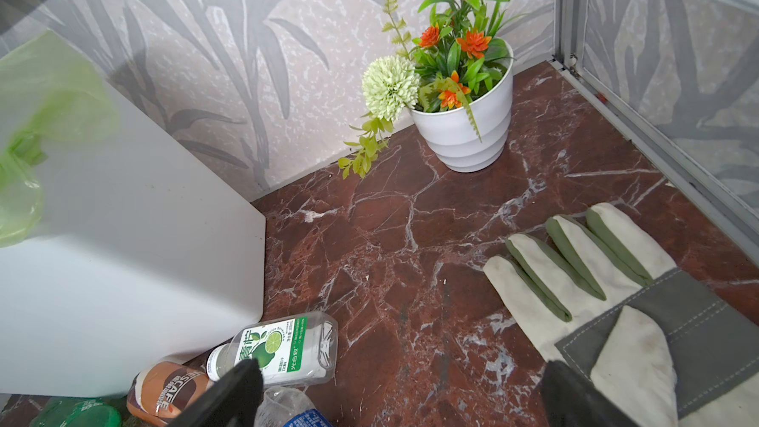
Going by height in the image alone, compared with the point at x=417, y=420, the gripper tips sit higher.
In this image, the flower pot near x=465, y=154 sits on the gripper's right.
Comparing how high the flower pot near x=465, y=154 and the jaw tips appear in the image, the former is higher.
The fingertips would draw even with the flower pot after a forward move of 28.0cm.
